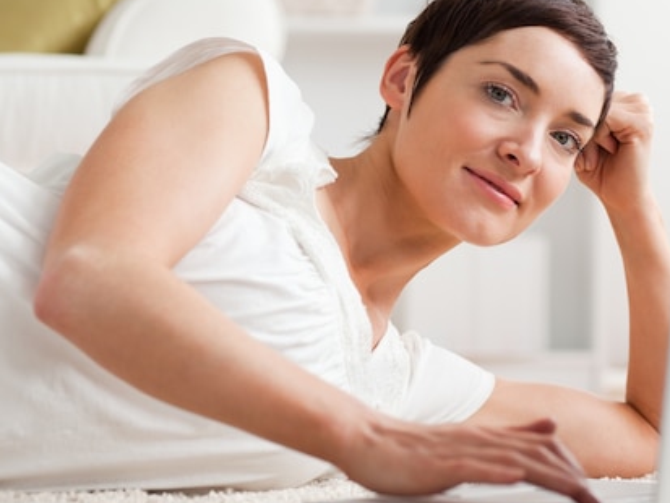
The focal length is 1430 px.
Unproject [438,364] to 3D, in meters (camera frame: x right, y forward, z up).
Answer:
(0.11, 1.57, -0.12)

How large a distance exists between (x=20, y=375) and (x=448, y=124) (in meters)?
0.46

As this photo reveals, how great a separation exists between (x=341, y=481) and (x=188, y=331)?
0.55 meters

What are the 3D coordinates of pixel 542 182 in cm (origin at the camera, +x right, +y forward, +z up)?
(20, 136, 7)

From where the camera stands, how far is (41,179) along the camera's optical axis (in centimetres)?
140

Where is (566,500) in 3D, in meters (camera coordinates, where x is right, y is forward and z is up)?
(0.17, 1.03, -0.18)

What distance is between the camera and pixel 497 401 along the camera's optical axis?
5.26 feet

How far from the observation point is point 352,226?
4.84 ft

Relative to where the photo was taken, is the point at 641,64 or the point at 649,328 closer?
the point at 649,328

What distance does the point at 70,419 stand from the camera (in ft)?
4.20

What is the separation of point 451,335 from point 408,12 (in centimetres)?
111

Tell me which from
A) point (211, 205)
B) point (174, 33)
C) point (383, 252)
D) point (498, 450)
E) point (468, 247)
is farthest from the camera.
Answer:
point (468, 247)

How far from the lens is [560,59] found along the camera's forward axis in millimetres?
1349

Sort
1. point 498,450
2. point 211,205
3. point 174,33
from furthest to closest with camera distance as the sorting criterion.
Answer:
point 174,33 → point 211,205 → point 498,450

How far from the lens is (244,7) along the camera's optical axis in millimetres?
2670

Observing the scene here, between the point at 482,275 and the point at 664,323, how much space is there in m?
2.26

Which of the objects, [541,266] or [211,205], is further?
[541,266]

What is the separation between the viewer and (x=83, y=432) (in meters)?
1.29

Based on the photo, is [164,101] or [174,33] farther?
[174,33]

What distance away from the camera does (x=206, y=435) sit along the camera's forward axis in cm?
132

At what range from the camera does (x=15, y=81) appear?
237 cm

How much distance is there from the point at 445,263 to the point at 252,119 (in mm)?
2632

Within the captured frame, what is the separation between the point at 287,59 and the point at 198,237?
321 cm
